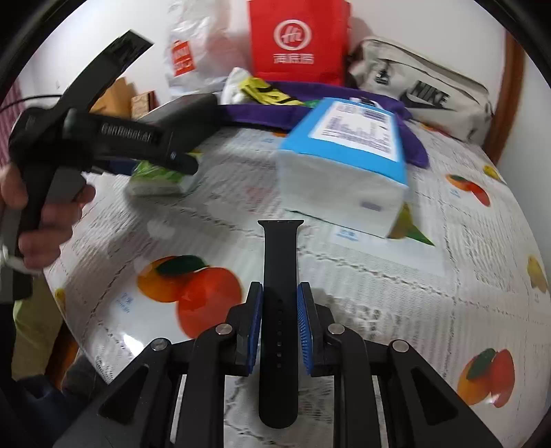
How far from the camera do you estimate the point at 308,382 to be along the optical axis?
94 mm

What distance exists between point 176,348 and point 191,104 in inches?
10.62

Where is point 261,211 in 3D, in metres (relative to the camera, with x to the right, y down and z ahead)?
(-0.015, -0.018, 0.172)

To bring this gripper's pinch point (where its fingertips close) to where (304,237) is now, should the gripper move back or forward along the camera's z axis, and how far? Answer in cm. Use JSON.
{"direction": "forward", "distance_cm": 2.4}

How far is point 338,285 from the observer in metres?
0.130

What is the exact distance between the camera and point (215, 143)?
0.259m

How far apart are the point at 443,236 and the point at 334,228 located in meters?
0.108

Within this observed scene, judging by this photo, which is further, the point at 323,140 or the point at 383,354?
the point at 323,140

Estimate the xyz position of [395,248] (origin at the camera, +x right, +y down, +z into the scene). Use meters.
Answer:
(0.088, 0.011, 0.145)

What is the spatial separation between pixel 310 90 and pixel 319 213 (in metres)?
0.361

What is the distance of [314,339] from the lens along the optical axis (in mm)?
74

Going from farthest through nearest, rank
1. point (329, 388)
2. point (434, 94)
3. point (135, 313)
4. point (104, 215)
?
point (434, 94) > point (104, 215) > point (135, 313) > point (329, 388)

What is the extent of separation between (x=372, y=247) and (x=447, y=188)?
16.1cm

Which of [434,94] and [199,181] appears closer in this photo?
[199,181]

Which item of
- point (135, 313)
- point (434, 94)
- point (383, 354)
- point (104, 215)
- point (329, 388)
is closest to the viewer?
point (383, 354)

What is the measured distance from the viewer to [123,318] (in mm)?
110

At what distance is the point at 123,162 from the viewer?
6.88 inches

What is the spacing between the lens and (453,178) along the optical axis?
21.2 cm

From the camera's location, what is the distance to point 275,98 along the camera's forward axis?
29.6 centimetres

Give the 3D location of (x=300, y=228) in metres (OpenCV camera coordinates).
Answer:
(0.015, -0.005, 0.158)

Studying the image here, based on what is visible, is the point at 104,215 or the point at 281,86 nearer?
the point at 104,215

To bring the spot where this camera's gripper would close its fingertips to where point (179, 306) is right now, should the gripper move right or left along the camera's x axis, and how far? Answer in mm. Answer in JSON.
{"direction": "left", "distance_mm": 66}

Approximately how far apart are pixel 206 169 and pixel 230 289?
0.147m

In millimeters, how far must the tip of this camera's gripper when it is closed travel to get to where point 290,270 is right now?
16

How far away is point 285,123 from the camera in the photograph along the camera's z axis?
25.3cm

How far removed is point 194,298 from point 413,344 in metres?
0.144

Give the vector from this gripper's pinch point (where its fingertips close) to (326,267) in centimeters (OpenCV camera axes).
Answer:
(3.0, -1.4, 0.9)
